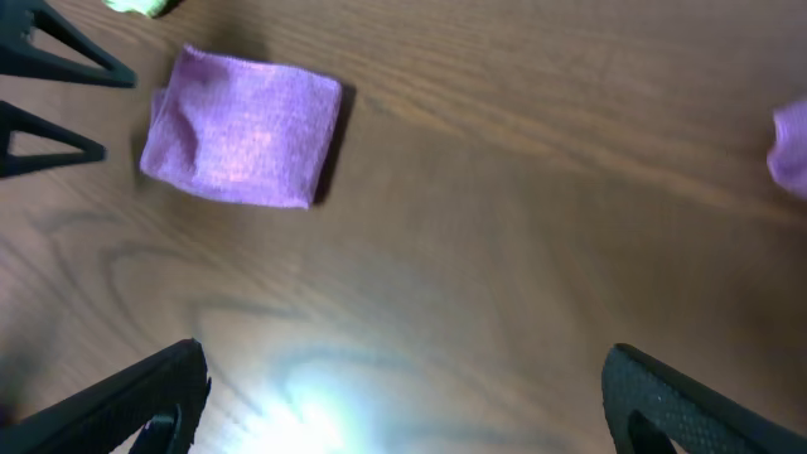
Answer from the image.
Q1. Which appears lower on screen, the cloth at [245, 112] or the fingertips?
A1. In the camera image, the fingertips appear lower than the cloth at [245, 112].

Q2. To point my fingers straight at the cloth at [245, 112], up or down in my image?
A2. Move the hand up.

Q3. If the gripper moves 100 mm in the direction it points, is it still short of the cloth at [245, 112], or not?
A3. yes

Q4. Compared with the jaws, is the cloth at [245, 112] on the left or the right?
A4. The answer is left.

